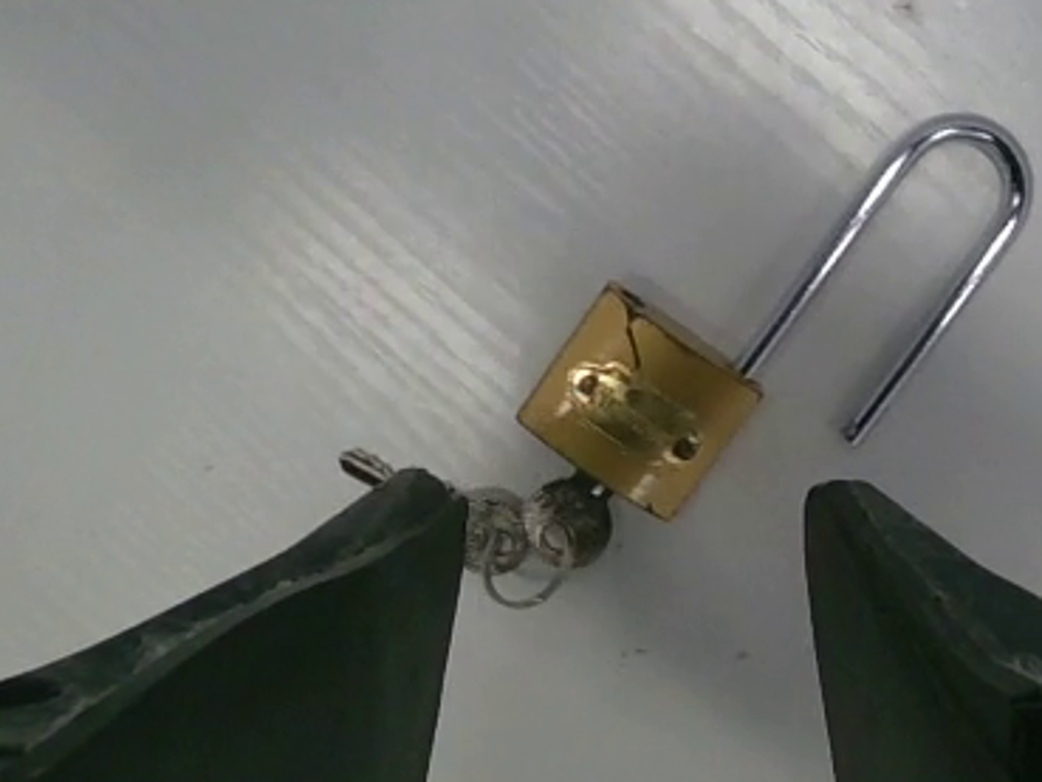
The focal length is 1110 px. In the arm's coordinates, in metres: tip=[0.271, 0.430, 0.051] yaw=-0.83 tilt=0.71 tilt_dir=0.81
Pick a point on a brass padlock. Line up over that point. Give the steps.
Brass padlock: at (650, 402)
Going straight down, the gripper lands at: (641, 451)
Offset right in the picture ≈ 0.001 m
Offset up in the picture ≈ 0.007 m
Picture right, in the arm's axes = (cos(yaw), sin(yaw)) = (cos(-0.83), sin(-0.83)) = (0.675, -0.738)
Picture up, in the arm's axes = (-sin(yaw), cos(yaw)) = (0.738, 0.675)
Move = offset right × picture right + offset up × picture up = 0.001 × (0.675, -0.738) + 0.007 × (0.738, 0.675) = (0.006, 0.004) m
Target = tip + move = (0.271, 0.430) + (0.006, 0.004) = (0.277, 0.434) m
Distance to move = √(0.006² + 0.004²) = 0.007 m
Lined up to begin with (within 0.02 m)? 0.007 < 0.02, so yes
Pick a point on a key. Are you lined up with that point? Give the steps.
Key: at (537, 526)
Going straight down, the gripper lands at: (641, 451)
Offset right in the picture ≈ -0.018 m
Offset up in the picture ≈ -0.016 m
Picture right, in the arm's axes = (cos(yaw), sin(yaw)) = (cos(-0.83), sin(-0.83)) = (0.675, -0.738)
Picture up, in the arm's axes = (-sin(yaw), cos(yaw)) = (0.738, 0.675)
Move = offset right × picture right + offset up × picture up = -0.018 × (0.675, -0.738) + (-0.016) × (0.738, 0.675) = (-0.024, 0.002) m
Target = tip + move = (0.271, 0.430) + (-0.024, 0.002) = (0.247, 0.432) m
Distance to move = √((-0.024)² + 0.002²) = 0.024 m
Lined up (within 0.02 m)? 0.024 ≥ 0.02, so no
